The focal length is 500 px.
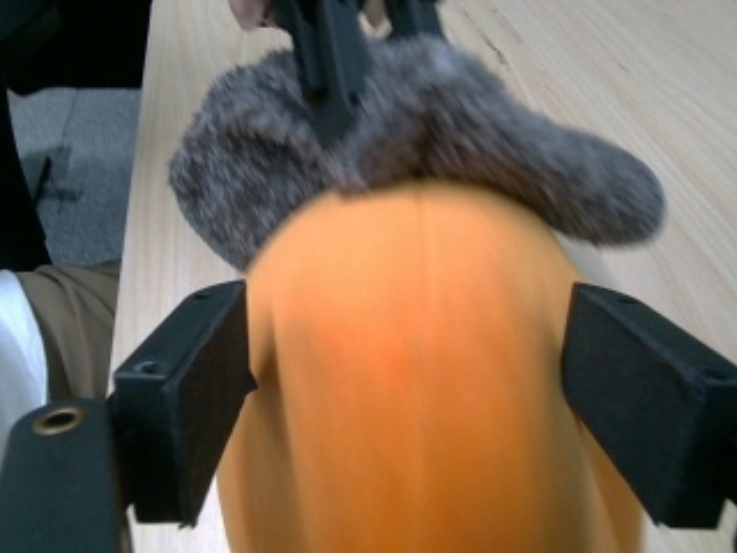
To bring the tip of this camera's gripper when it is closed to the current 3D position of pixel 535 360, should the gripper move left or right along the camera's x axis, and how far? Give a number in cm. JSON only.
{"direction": "right", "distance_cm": 2.5}

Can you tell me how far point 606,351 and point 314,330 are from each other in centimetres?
5.8

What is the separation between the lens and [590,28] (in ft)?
1.323

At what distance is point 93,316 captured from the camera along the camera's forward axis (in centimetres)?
33.2

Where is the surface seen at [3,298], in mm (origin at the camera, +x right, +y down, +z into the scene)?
(-240, 14, 321)

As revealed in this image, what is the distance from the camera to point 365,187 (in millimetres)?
127

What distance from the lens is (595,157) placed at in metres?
0.120

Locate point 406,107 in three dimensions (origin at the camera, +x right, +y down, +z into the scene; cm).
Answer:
(0.9, -3.9, 11.4)

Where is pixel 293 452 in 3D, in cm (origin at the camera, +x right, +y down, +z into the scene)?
(-1.4, 3.3, 9.2)

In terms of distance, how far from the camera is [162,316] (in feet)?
0.768

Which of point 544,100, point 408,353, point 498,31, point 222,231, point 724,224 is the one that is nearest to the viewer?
point 408,353

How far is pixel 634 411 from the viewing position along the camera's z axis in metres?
0.077

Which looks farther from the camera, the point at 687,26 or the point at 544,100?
the point at 687,26

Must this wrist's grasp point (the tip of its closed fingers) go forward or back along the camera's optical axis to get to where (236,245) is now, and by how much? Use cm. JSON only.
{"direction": "forward", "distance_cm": 5.3}

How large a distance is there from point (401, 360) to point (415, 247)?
0.087 ft

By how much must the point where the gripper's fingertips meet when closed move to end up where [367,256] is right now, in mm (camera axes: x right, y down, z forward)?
(-6, -11, 5)

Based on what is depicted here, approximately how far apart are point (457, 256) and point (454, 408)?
0.111 ft

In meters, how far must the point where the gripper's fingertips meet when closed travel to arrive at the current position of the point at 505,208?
0.039

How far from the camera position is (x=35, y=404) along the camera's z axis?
28.9 cm

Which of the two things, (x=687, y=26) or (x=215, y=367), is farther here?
(x=687, y=26)

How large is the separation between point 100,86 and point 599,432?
1.460 meters

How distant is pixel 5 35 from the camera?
31.5cm

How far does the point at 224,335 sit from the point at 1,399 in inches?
10.64

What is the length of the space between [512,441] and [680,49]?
40.9 centimetres

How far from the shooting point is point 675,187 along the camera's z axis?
285 mm

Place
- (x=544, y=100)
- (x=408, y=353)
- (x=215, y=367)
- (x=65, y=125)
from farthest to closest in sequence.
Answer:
(x=65, y=125) → (x=544, y=100) → (x=408, y=353) → (x=215, y=367)

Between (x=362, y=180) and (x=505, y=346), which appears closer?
(x=505, y=346)
